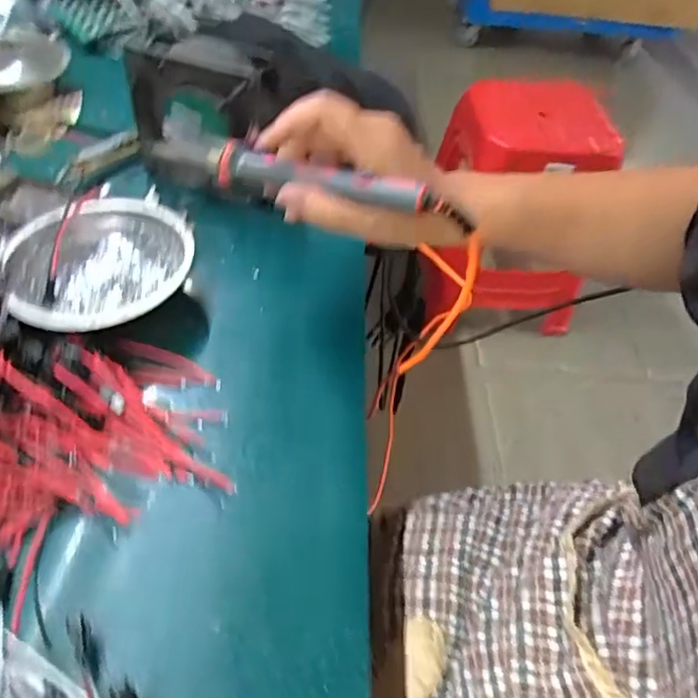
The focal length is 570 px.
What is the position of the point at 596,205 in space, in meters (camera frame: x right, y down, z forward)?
(0.169, -0.099, 0.394)

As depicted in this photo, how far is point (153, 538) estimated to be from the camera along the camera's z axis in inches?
12.04

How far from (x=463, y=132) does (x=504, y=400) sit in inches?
23.61

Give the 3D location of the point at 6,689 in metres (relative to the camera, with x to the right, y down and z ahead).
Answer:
(-0.145, 0.143, 0.247)

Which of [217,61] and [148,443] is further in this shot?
[217,61]

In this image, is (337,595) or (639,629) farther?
(337,595)

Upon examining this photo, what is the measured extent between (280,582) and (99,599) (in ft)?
0.288

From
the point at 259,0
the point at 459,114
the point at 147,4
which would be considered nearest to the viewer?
the point at 147,4

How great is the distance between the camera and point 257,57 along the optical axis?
1.427 ft

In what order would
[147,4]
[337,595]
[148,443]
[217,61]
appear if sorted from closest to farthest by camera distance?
1. [337,595]
2. [148,443]
3. [217,61]
4. [147,4]

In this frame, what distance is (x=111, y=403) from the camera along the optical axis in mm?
345

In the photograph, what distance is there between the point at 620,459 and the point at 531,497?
1034mm

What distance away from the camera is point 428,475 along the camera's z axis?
4.377 feet

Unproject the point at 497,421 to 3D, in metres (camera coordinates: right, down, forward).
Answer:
(0.338, 0.161, 1.337)

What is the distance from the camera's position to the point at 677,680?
0.753ft

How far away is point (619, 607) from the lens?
28.3 centimetres

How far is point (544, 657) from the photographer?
1.005 ft

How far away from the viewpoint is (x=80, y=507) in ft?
1.018

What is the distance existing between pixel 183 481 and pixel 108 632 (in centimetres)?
8.3

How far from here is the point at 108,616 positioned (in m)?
0.276

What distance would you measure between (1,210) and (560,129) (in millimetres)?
1103

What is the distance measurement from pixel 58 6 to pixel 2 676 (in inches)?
29.62

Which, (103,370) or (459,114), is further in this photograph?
(459,114)
